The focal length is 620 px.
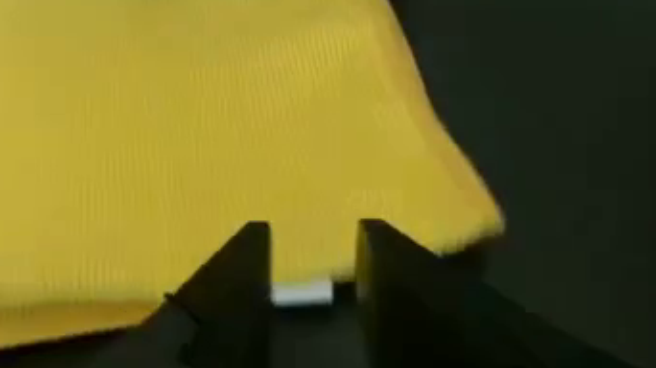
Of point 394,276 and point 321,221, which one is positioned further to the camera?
point 321,221

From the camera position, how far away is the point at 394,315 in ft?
0.28

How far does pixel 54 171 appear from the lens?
18.7cm

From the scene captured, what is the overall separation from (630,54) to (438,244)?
9.4cm

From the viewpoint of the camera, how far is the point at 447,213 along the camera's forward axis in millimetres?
175

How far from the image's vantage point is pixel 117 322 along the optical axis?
0.16 meters

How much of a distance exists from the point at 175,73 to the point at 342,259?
8.8cm

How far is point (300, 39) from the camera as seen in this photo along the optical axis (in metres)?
0.21

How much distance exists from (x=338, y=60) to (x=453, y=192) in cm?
6.0

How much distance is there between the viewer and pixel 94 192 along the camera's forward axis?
182mm

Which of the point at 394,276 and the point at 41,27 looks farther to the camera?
the point at 41,27

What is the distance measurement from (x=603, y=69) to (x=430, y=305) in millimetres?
155

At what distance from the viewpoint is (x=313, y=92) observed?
199mm

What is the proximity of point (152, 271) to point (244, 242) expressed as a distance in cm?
8.3

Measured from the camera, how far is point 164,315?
0.228ft

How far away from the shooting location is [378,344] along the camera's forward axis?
0.09 meters

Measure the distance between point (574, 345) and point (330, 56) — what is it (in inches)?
6.02

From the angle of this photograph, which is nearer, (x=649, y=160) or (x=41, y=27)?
(x=649, y=160)

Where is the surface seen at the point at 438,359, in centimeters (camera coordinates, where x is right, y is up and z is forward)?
(1.2, -2.0, 7.3)

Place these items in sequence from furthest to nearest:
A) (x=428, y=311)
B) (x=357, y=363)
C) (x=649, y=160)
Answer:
(x=649, y=160), (x=357, y=363), (x=428, y=311)

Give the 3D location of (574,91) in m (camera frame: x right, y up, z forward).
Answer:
(0.074, 0.029, 0.198)

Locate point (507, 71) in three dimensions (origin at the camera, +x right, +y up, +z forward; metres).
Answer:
(0.056, 0.036, 0.204)

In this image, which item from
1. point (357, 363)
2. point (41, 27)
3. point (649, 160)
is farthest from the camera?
point (41, 27)
